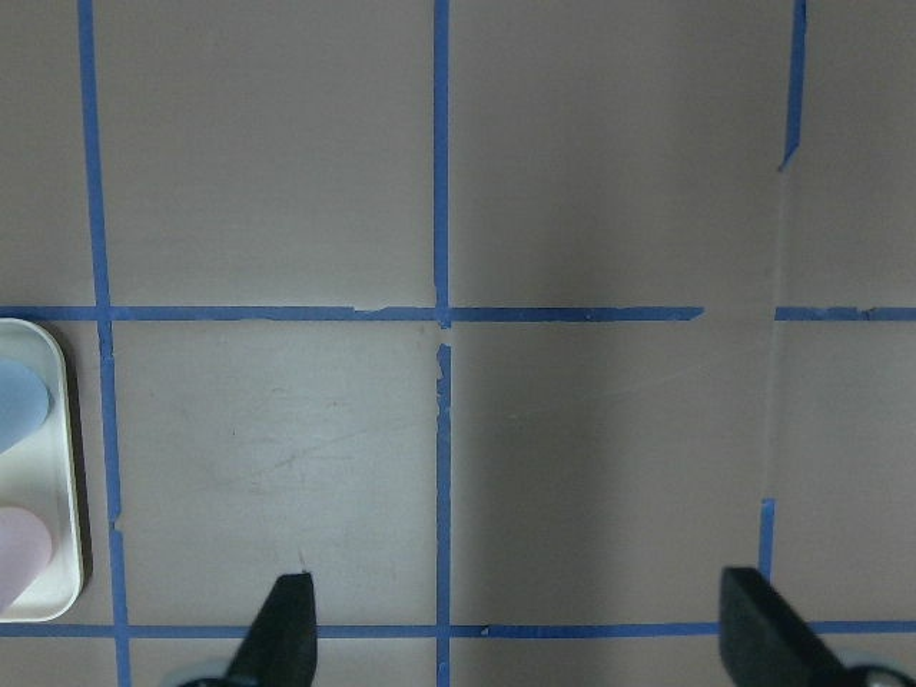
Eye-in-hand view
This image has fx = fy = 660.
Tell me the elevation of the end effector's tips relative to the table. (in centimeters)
roughly 31.9 centimeters

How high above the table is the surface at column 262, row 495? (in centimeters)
roughly 0.0 centimeters

